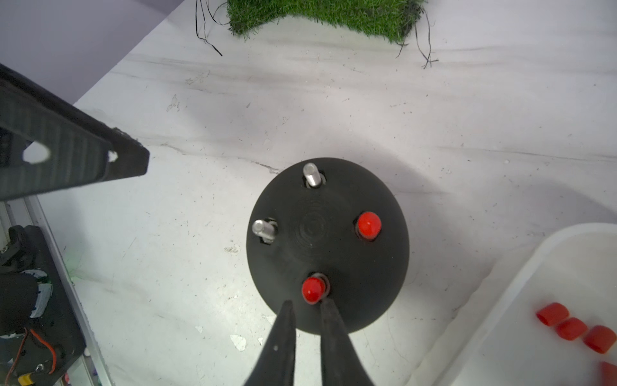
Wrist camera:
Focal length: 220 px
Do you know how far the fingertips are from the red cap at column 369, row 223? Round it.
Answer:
5 centimetres
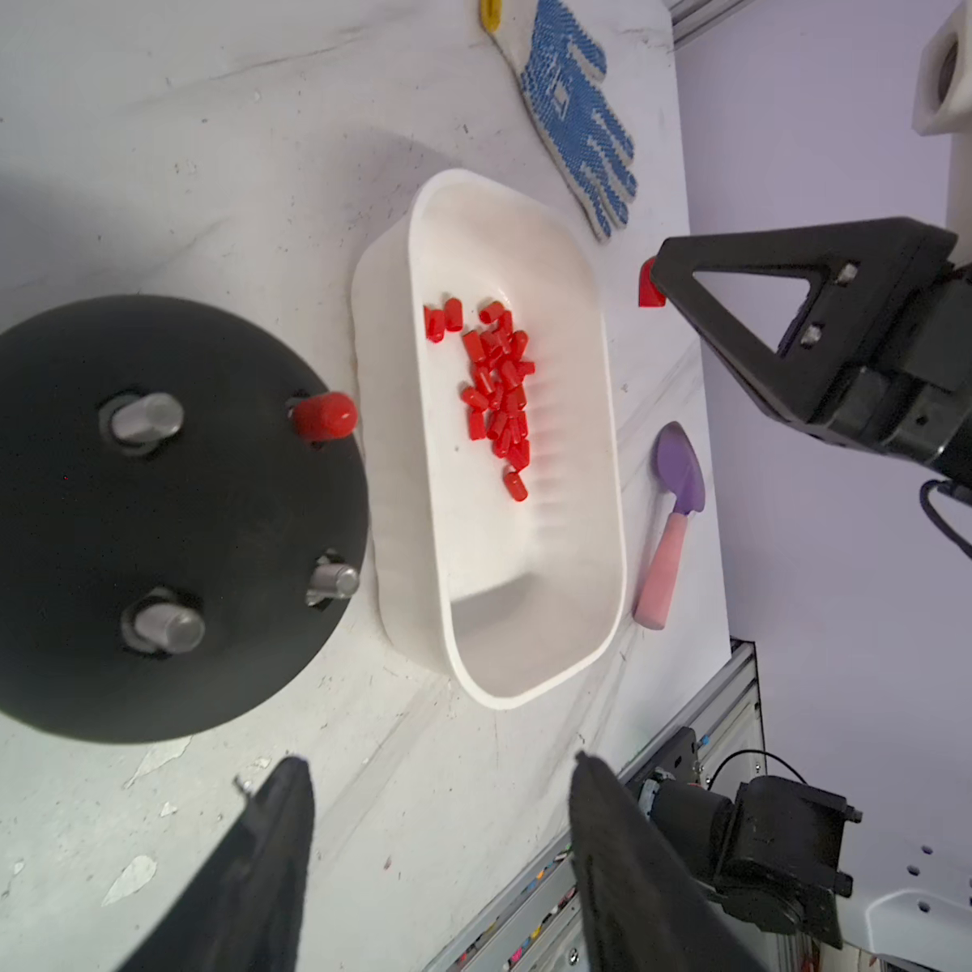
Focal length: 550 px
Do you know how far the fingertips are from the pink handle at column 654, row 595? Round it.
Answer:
43 centimetres
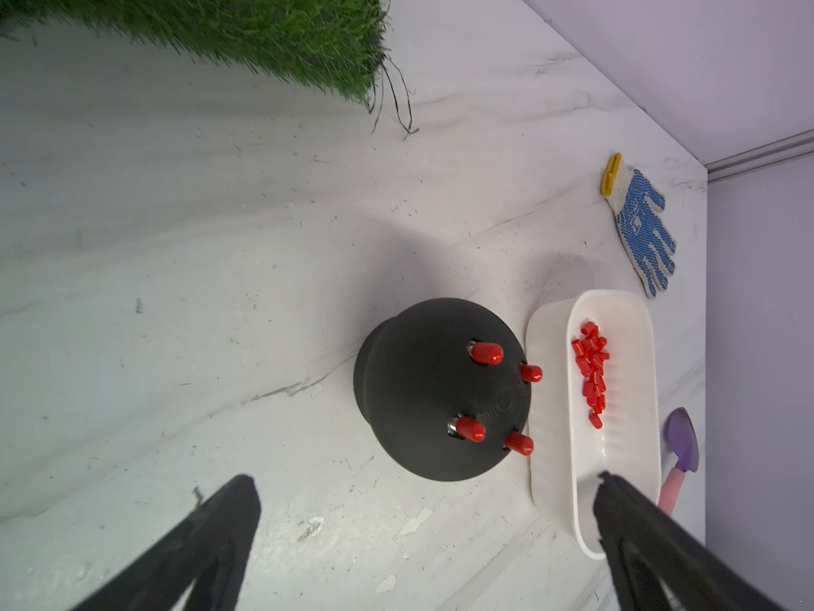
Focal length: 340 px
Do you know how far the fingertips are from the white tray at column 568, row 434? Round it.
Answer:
26 centimetres
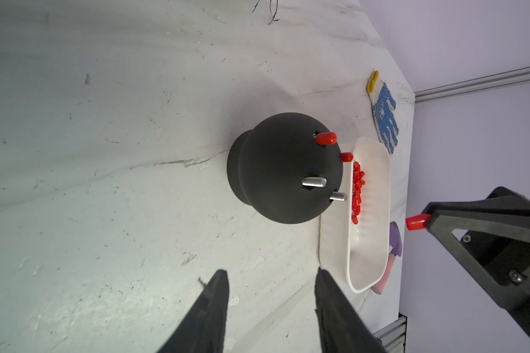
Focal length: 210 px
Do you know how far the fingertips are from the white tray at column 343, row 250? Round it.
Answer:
27 centimetres
